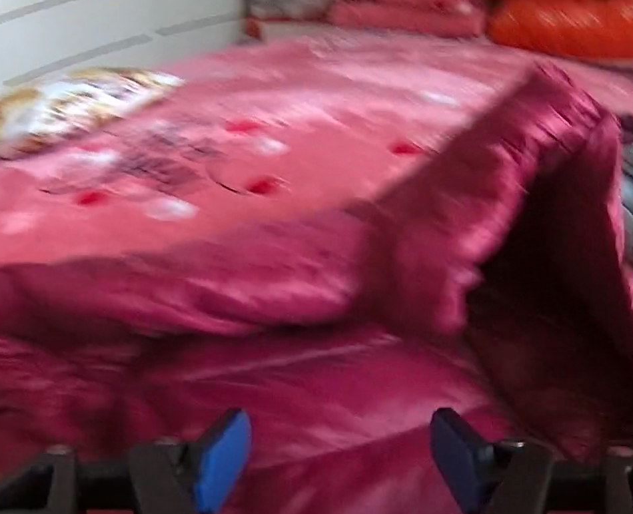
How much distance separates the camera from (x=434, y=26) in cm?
149.1

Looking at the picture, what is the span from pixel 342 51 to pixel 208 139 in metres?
0.76

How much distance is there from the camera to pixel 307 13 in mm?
2267

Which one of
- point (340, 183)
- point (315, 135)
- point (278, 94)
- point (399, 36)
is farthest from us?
point (399, 36)

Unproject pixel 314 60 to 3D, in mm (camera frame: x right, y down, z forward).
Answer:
(-11, -513, 1232)

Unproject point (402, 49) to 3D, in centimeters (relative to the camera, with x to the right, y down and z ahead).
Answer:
(23.6, -59.4, 132.3)

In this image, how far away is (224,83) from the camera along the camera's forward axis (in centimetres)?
106.1

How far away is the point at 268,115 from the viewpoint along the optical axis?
2.657ft

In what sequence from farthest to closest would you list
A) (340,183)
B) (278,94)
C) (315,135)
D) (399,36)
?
(399,36), (278,94), (315,135), (340,183)

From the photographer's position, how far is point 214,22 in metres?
2.60

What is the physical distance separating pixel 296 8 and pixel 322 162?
2.05m

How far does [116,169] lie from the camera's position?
2.166 ft

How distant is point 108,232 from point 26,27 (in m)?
2.12

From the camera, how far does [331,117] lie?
2.544 ft

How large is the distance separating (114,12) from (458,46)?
5.844 ft

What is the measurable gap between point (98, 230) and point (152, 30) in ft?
7.58

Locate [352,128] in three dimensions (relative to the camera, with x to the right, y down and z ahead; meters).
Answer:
(0.051, -0.190, 0.722)

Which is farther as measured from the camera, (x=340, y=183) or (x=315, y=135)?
(x=315, y=135)

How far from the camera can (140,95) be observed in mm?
896

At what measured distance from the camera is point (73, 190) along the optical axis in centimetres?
60.9

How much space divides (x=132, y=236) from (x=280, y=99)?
49.7 centimetres

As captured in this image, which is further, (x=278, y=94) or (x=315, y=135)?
(x=278, y=94)
